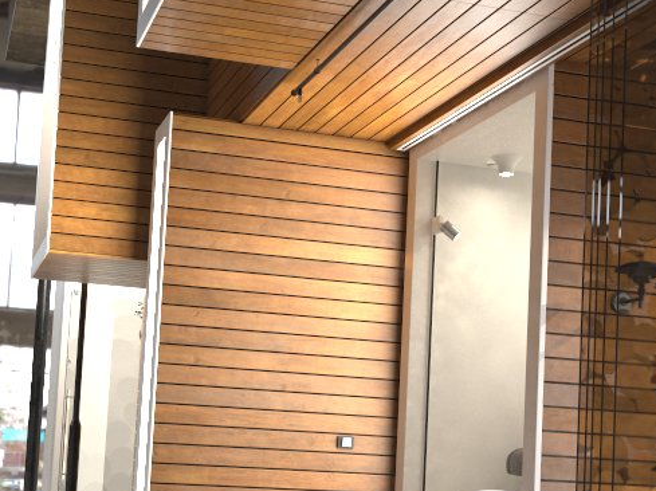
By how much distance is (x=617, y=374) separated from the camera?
3878mm

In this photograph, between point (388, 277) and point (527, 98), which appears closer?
point (527, 98)

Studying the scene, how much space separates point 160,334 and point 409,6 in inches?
117

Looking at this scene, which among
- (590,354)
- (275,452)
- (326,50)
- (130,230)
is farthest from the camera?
(130,230)

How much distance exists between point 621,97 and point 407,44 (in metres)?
2.69

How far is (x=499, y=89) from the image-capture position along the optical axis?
23.6 feet

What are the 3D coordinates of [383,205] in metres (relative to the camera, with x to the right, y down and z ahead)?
(0.39, -0.28, 8.60)

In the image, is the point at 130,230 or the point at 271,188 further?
the point at 130,230

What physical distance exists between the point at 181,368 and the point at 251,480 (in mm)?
906

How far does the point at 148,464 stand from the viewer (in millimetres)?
7790

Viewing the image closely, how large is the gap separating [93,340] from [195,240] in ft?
13.7

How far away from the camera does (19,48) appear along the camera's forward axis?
13165 millimetres

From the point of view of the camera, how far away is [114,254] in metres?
9.11

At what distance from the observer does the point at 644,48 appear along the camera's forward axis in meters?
4.09

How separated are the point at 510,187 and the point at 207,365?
101 inches

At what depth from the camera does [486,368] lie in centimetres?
847

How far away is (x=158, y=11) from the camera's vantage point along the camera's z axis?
250 inches

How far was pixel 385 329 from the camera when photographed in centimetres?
846

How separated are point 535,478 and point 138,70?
4766 millimetres

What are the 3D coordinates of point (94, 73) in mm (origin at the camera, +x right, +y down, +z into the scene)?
(-1811, -1330, 9287)

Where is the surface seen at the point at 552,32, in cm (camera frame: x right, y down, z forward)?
(117, -111, 645)

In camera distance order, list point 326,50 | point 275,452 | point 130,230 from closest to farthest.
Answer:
point 326,50, point 275,452, point 130,230
